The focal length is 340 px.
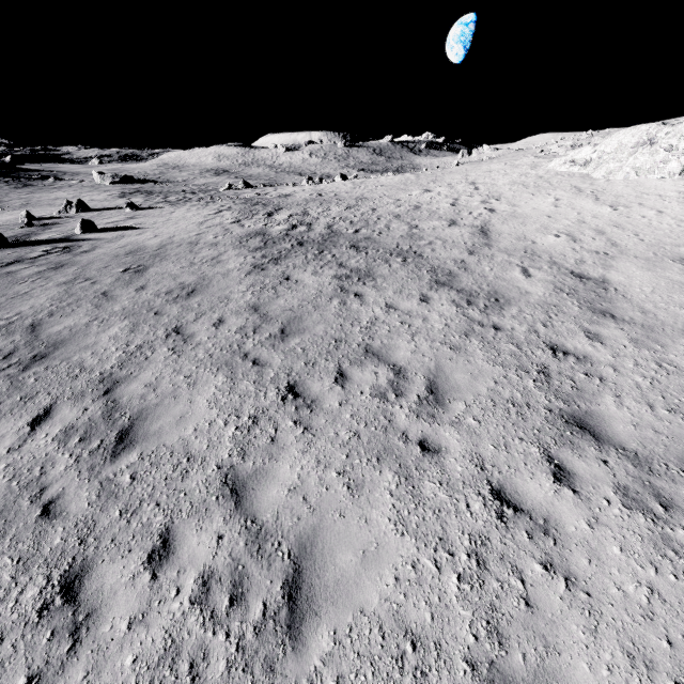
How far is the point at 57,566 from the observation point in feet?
14.6

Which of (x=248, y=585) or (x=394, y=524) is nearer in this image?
(x=248, y=585)

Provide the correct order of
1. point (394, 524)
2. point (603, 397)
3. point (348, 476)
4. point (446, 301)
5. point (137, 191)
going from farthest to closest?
point (137, 191) > point (446, 301) > point (603, 397) > point (348, 476) > point (394, 524)

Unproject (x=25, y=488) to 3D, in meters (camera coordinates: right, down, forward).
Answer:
(-4.96, 2.30, 5.35)

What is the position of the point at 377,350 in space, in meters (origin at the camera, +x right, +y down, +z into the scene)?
(0.85, 0.19, 8.09)

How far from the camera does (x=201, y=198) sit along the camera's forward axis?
1501 inches

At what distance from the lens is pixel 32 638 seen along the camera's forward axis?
3859 millimetres

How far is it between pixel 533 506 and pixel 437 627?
6.94ft

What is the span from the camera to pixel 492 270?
1120 cm

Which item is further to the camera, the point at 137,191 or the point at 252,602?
the point at 137,191

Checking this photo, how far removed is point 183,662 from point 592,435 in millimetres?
6509

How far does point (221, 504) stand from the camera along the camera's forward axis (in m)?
5.06

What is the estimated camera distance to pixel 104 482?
5414 mm

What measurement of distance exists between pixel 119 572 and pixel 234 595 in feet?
5.18

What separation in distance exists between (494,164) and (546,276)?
902 inches

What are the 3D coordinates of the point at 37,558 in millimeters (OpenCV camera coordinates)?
(-4032, 2870, 4535)

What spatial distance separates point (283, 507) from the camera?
197 inches

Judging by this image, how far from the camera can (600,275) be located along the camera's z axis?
1018 cm

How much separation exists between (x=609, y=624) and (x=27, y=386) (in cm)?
1051

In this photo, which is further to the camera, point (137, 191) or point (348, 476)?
point (137, 191)

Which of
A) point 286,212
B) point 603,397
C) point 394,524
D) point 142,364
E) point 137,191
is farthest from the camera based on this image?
point 137,191

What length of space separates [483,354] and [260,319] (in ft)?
18.9

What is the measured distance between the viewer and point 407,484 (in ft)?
17.0
